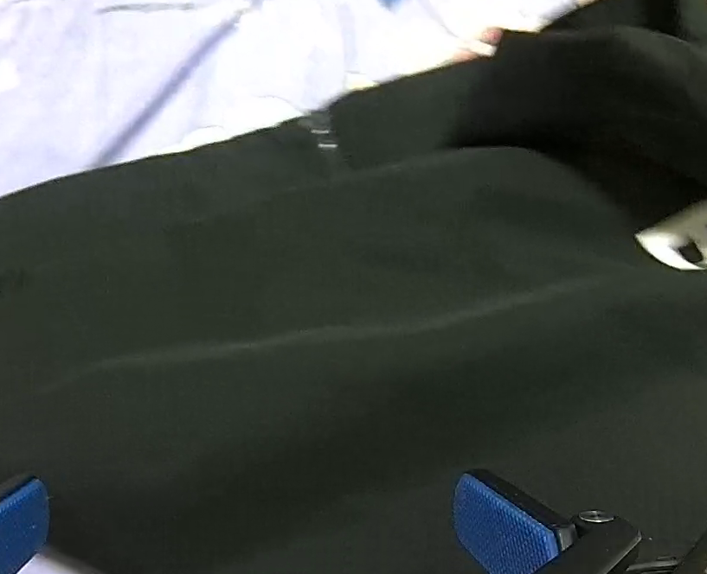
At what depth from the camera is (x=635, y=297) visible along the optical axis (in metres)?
0.218

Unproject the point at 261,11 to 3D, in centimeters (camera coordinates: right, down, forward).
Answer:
(-6.1, -20.3, 44.0)

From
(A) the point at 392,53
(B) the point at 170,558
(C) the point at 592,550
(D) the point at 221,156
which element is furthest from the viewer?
(A) the point at 392,53

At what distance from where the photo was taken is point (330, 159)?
31.7cm

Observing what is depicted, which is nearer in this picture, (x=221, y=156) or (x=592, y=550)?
(x=592, y=550)

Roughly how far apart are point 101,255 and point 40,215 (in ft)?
0.131

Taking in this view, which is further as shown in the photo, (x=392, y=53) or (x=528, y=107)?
(x=392, y=53)

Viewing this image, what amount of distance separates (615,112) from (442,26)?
23.6 centimetres

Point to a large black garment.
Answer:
(315, 323)

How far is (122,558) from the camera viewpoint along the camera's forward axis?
20.9 centimetres

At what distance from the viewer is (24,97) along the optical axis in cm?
36.3

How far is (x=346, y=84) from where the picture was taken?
0.402 metres

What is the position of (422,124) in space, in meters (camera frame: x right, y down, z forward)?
(0.039, -0.087, 0.339)

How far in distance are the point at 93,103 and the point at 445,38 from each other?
25.3cm

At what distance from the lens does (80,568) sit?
0.213 metres

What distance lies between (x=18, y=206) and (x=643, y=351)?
278 mm

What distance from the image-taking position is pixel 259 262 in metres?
0.279

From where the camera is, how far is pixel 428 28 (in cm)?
45.4
